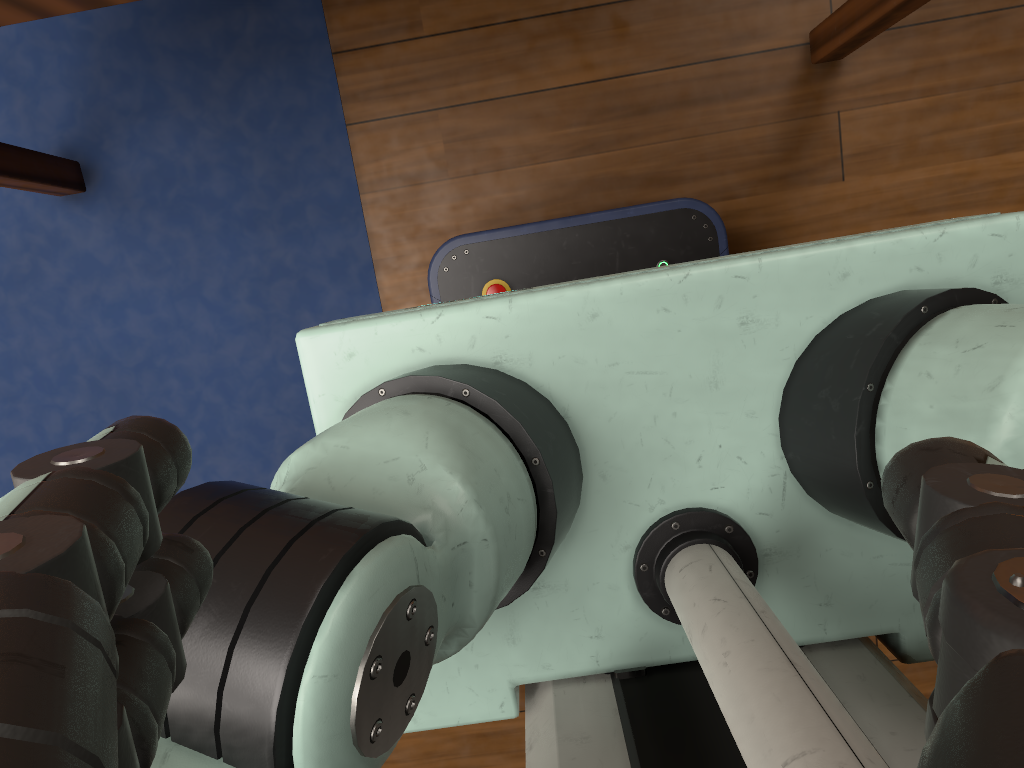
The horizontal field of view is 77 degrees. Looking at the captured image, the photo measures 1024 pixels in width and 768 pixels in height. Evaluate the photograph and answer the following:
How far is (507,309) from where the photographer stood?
437 millimetres

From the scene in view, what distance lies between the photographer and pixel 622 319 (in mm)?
437

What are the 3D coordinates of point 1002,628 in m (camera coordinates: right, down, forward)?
(0.059, 0.029, 0.077)

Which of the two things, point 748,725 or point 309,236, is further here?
point 309,236

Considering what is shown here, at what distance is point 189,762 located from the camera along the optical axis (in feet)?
0.75

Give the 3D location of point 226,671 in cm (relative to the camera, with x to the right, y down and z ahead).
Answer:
(-10.1, 10.2, 22.6)

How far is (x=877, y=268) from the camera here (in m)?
0.43

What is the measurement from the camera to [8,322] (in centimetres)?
130.9

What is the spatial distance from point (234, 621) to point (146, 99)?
1.33 metres

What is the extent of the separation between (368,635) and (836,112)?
1.34 m

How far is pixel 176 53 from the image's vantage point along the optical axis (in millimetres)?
1216

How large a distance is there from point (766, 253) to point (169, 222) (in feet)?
3.99

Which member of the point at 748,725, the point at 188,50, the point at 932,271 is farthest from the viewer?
the point at 188,50

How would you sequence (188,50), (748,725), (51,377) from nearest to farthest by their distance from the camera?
1. (748,725)
2. (188,50)
3. (51,377)

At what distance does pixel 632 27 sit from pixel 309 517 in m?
1.22

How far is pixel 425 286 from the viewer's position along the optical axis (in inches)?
50.77

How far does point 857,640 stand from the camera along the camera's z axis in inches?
18.91

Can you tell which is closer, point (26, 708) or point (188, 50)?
point (26, 708)

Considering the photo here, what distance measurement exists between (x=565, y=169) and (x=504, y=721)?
3.971 ft

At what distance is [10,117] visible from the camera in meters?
1.24

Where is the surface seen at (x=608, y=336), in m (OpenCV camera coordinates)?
(0.066, -0.033, 0.439)

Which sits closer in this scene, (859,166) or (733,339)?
(733,339)

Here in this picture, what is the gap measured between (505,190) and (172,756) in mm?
1152
